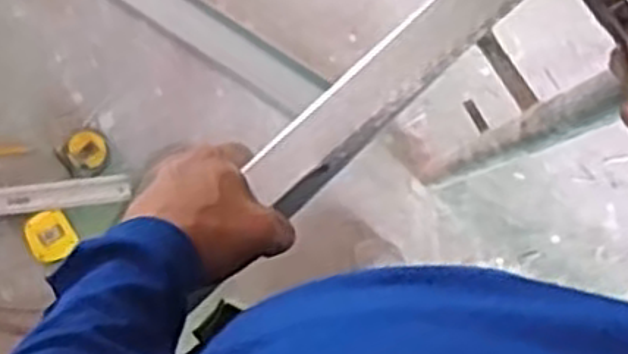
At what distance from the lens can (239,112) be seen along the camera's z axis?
1.32m

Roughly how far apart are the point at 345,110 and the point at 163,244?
0.14m

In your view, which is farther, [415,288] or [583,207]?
[583,207]

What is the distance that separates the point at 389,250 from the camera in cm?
130.1

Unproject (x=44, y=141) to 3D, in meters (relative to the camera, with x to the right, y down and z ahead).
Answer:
(-0.381, -0.049, 1.304)

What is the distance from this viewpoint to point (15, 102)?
4.281ft

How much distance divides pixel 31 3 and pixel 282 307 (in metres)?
1.06

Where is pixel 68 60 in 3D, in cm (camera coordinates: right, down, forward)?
(-35.4, -16.6, 132.5)

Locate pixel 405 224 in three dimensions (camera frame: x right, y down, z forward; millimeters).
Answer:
(124, 63, 1331)

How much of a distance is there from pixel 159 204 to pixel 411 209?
0.83 m

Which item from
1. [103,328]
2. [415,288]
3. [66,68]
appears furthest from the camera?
[66,68]

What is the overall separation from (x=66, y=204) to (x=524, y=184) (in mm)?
636

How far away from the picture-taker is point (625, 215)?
1.39 metres

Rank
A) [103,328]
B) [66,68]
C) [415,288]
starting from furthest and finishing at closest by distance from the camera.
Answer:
[66,68] > [103,328] > [415,288]

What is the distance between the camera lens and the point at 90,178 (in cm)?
129.1

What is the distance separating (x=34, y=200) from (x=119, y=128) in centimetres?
15.8

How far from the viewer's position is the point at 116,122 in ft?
4.35

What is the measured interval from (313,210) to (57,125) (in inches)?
15.26

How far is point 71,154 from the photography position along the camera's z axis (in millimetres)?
1268

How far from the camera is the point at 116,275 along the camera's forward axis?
49.0 cm

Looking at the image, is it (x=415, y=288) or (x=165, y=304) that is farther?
(x=165, y=304)

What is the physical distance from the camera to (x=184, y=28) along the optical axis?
4.366 feet
